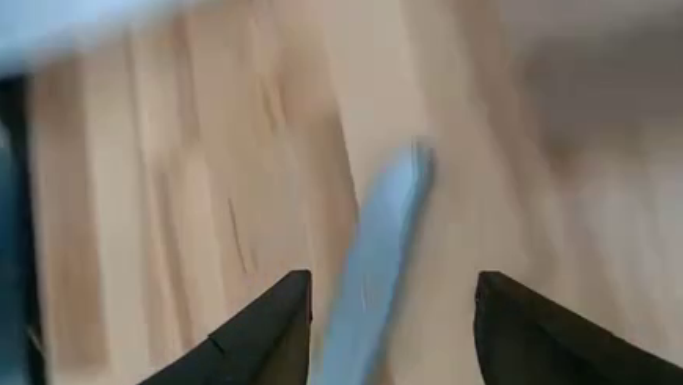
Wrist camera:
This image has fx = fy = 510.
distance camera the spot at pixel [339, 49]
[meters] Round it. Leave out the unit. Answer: 0.28
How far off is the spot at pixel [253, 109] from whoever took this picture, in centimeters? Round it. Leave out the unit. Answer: 30
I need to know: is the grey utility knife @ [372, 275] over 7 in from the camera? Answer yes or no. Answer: yes
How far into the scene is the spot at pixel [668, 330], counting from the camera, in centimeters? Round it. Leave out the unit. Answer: 21
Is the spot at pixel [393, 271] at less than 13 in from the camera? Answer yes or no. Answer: yes
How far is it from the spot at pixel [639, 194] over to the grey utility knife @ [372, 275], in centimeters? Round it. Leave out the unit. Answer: 13
